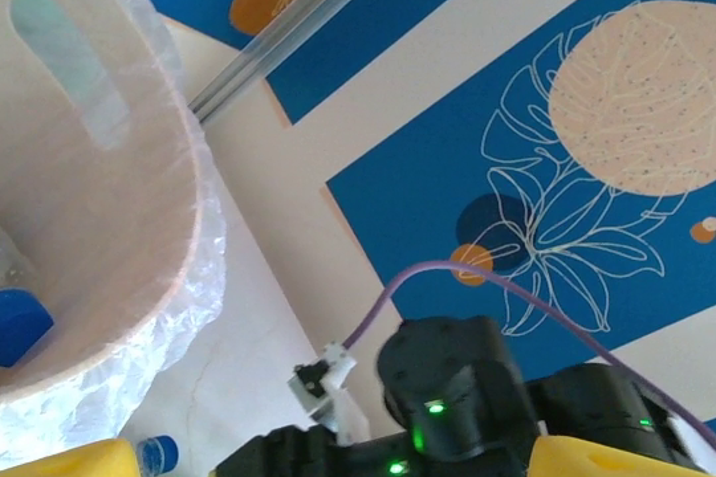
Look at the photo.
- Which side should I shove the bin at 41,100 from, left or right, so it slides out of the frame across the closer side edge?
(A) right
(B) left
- (A)
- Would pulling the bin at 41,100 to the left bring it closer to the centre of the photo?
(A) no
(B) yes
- (A)
